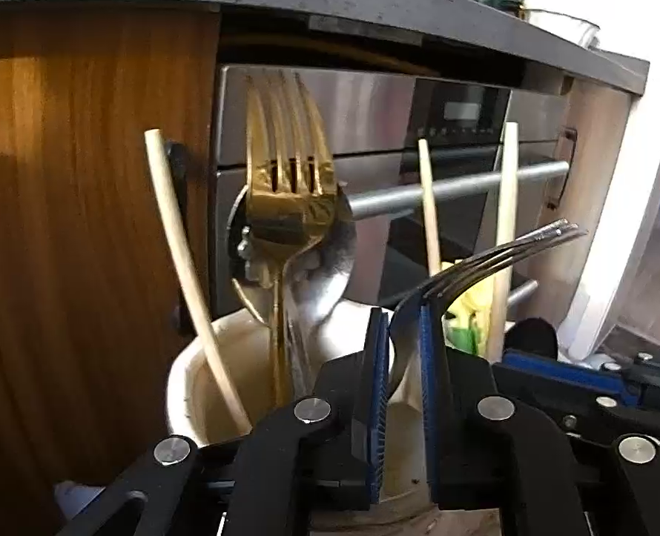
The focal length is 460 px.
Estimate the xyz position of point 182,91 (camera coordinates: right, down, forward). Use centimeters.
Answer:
(-10.2, -11.3, 27.7)

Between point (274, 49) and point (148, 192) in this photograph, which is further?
point (274, 49)

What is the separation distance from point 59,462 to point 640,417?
42.2 centimetres

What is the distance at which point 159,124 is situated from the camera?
0.912 ft

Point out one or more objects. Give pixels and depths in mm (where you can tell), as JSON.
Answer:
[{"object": "cream ceramic cup", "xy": [202, 387], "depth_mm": 119}, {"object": "wooden cabinet", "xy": [1, 202]}, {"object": "silver fork", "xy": [498, 257]}, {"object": "gold fork", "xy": [287, 179], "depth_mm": 120}]

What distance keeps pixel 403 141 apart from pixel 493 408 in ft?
1.281

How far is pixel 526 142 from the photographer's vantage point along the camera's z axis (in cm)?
60.0

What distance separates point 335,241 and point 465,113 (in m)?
0.406

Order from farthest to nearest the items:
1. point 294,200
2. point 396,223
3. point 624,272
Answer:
point 624,272, point 396,223, point 294,200

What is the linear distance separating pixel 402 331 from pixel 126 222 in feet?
0.768

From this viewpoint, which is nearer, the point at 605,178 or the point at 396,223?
the point at 396,223

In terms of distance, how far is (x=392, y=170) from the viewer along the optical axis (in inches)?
17.47

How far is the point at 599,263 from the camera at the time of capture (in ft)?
3.474

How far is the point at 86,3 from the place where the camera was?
20.3 cm

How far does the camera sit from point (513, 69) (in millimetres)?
663

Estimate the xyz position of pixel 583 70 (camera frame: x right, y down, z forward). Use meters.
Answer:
(0.382, -0.299, 0.571)

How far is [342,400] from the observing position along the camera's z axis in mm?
91

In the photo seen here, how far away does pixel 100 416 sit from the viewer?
34.3 cm
